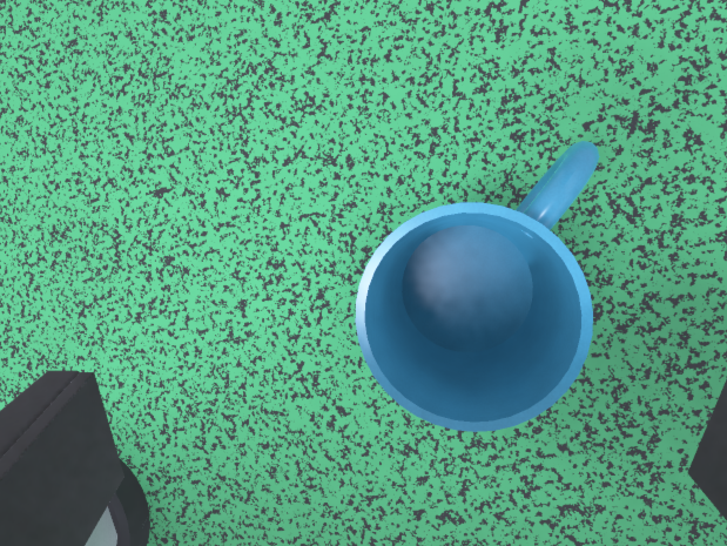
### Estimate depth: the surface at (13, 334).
about 0.286 meters

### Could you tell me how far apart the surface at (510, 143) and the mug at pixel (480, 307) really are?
about 0.080 meters

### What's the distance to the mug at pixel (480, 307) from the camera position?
about 0.218 meters

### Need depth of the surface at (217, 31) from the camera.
about 0.243 meters

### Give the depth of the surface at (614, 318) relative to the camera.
about 0.209 meters

